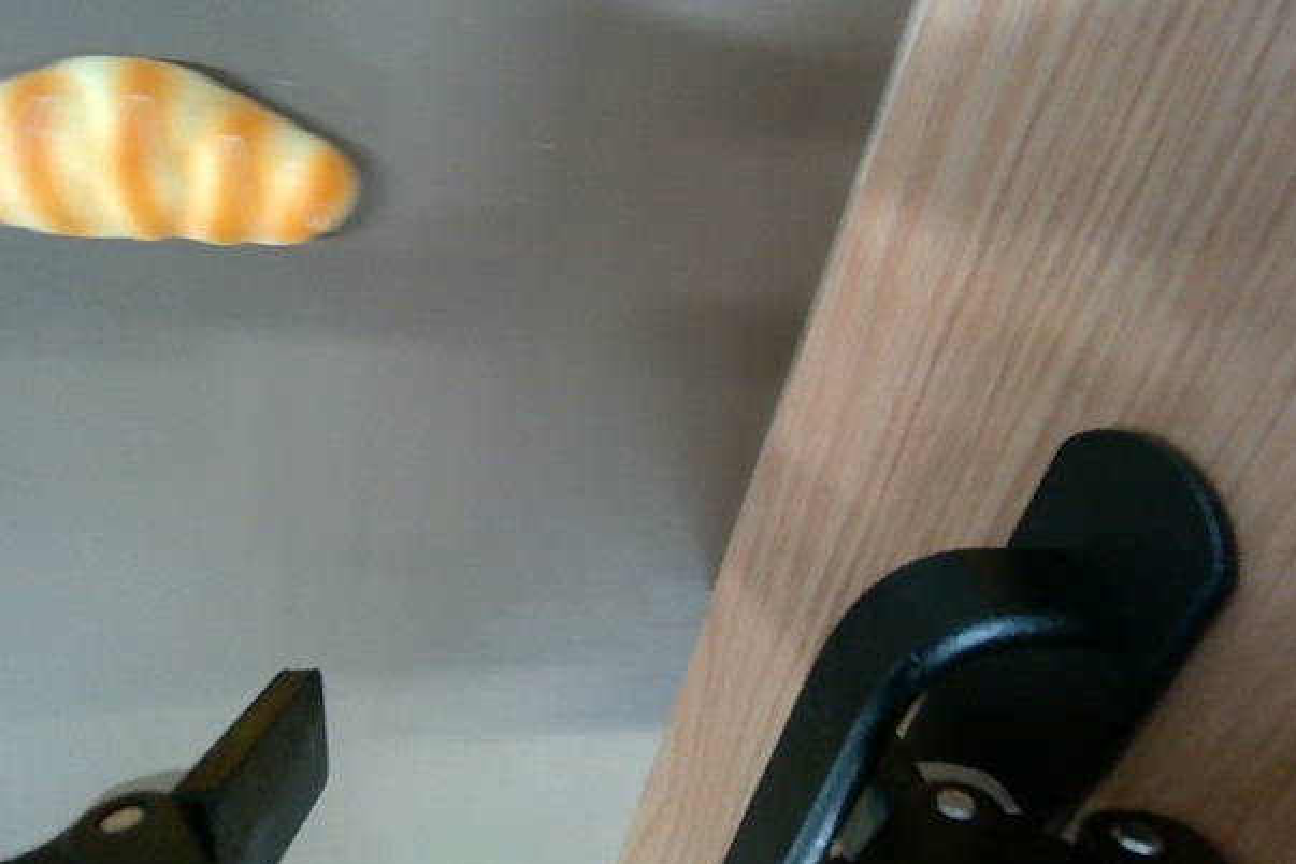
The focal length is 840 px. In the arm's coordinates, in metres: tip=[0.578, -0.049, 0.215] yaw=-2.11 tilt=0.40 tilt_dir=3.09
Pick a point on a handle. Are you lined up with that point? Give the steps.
Handle: at (1135, 525)
Going straight down, the gripper lands at: (491, 247)
Offset right in the picture ≈ 0.078 m
Offset up in the picture ≈ 0.049 m (as if seen from straight overhead; perspective puts the point's pixel below the landing spot)
Picture right, in the arm's axes = (cos(yaw), sin(yaw)) = (cos(-2.11), sin(-2.11)) = (-0.513, -0.858)
Picture up, in the arm's axes = (-sin(yaw), cos(yaw)) = (0.858, -0.513)
Move = offset right × picture right + offset up × picture up = 0.078 × (-0.513, -0.858) + 0.049 × (0.858, -0.513) = (0.002, -0.092) m
Target = tip + move = (0.578, -0.049) + (0.002, -0.092) = (0.580, -0.141) m
Length of the move = √(0.002² + (-0.092)²) = 0.092 m
Lined up (within 0.02 m)? 0.092 ≥ 0.02, so no
